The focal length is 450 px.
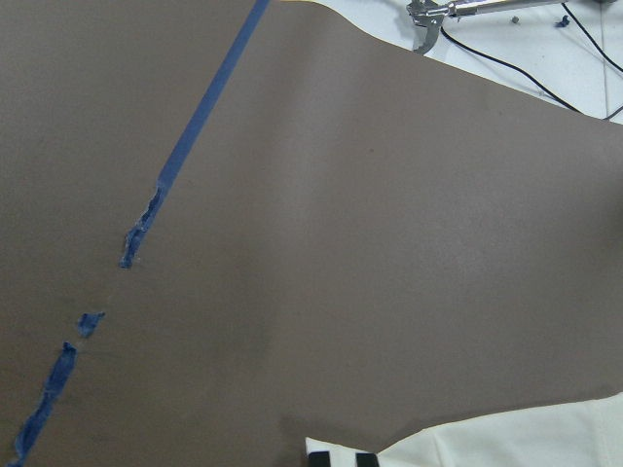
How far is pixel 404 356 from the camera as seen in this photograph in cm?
26.5

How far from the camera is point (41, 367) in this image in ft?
0.741

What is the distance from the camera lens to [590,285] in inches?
12.29

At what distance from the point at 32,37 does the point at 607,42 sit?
2.300 feet

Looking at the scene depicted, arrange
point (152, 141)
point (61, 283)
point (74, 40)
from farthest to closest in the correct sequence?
point (74, 40), point (152, 141), point (61, 283)

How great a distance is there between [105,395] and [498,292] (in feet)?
0.786

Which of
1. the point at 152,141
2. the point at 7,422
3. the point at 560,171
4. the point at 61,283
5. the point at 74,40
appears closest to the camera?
the point at 7,422

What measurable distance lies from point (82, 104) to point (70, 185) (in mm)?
62

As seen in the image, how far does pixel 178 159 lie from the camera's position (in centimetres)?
29.3

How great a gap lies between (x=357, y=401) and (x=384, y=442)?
0.081 ft

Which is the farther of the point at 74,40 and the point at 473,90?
the point at 473,90

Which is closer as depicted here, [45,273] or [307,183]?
[45,273]

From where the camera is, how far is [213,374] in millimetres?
240

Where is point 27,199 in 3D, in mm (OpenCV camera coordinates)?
(-165, -21, 262)

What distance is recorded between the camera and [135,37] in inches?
13.04

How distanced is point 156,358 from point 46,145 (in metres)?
0.152

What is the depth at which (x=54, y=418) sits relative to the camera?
0.217 m

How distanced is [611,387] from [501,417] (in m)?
0.083

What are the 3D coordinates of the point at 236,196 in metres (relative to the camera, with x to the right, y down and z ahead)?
(-0.049, -0.026, 0.290)

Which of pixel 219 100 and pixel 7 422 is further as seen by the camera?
pixel 219 100

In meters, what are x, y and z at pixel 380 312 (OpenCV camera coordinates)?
(0.041, 0.046, 0.274)

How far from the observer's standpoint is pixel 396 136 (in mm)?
338

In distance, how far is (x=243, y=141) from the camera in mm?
309
